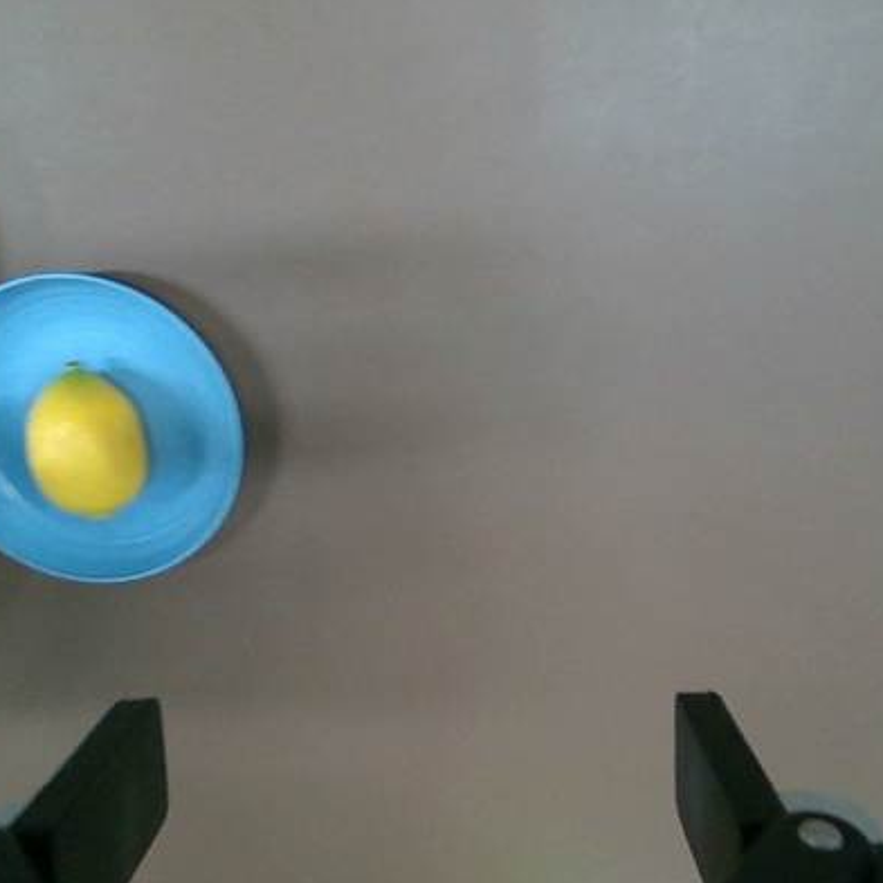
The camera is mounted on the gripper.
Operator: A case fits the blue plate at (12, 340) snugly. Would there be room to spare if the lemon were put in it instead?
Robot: Yes.
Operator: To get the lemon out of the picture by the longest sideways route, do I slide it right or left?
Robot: Right.
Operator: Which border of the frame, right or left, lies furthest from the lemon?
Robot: Right.
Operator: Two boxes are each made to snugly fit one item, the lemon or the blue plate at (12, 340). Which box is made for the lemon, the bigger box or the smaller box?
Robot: The smaller box.
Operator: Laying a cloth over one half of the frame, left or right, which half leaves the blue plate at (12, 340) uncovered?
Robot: Right.
